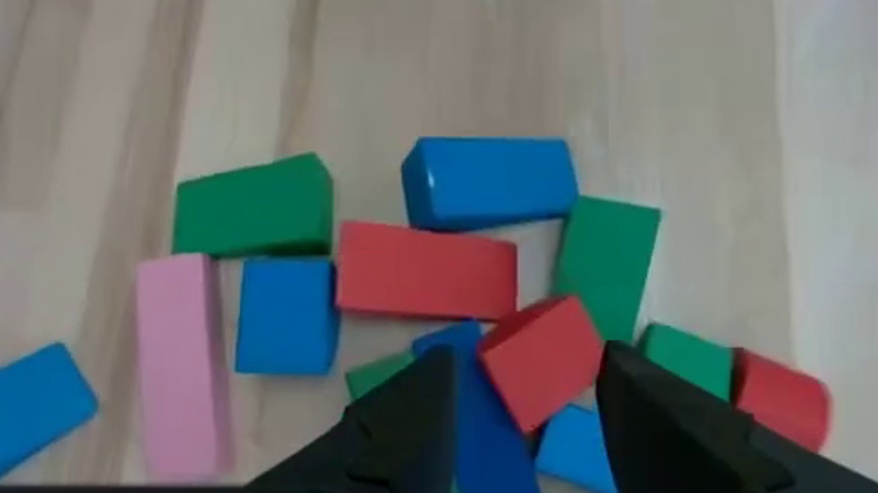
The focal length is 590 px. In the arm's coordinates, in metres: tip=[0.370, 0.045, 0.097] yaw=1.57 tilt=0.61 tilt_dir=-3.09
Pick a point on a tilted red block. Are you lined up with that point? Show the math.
Tilted red block: at (542, 361)
Spot straight below the gripper: (520, 385)
Gap right in the picture ≈ 0.008 m
Gap up in the picture ≈ 0.008 m
Picture right, in the arm's axes = (cos(yaw), sin(yaw)) = (cos(1.57), sin(1.57)) = (0.001, 1.000)
Picture up, in the arm's axes = (-sin(yaw), cos(yaw)) = (-1.000, 0.001)
Move = gap right × picture right + gap up × picture up = 0.008 × (0.001, 1.000) + 0.008 × (-1.000, 0.001) = (-0.008, 0.008) m
Target = tip + move = (0.370, 0.045) + (-0.008, 0.008) = (0.362, 0.053) m
Distance to move = √((-0.008)² + 0.008²) = 0.011 m
Lined up (within 0.02 m)? 0.011 < 0.02, so yes
